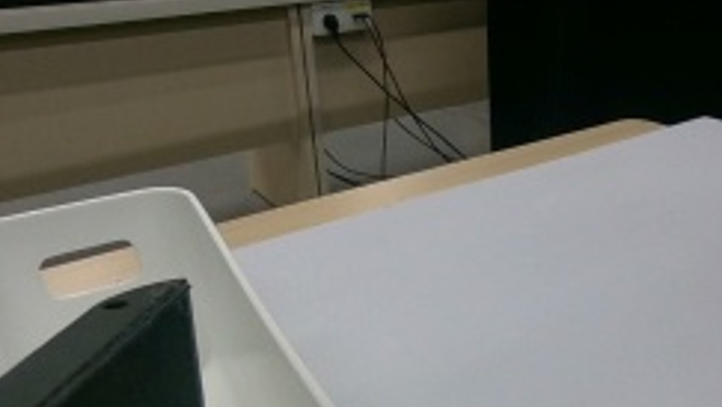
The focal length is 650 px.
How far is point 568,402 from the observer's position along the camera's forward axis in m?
0.283

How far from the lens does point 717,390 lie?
280 millimetres

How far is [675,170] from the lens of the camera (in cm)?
53.2

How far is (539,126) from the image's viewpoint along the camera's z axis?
158.1 cm

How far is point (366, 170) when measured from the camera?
232.4 centimetres

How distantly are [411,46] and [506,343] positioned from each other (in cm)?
163.5

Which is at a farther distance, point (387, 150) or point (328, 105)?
point (387, 150)

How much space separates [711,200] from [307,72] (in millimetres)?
1386

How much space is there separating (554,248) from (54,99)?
4.586 feet

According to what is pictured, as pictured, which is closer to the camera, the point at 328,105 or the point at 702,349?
the point at 702,349

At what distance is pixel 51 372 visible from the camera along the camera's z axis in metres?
0.070

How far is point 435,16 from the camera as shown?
6.161 feet

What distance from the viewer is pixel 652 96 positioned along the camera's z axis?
1.317 metres

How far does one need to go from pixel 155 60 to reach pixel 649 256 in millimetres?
1421

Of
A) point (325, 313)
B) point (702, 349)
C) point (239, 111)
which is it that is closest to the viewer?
point (702, 349)

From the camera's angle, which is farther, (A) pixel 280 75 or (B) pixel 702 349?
(A) pixel 280 75

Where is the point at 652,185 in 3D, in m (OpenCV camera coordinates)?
(0.241, -0.015, 0.510)

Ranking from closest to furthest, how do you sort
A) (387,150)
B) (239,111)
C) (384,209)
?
(384,209) < (239,111) < (387,150)

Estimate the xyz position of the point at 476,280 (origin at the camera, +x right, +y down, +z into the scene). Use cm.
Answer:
(7.3, 4.8, 39.3)

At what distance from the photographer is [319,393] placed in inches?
6.29

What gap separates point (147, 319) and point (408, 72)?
1864mm

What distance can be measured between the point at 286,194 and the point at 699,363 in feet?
5.946

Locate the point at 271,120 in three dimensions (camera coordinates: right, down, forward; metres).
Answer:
(-0.230, -0.218, 1.778)
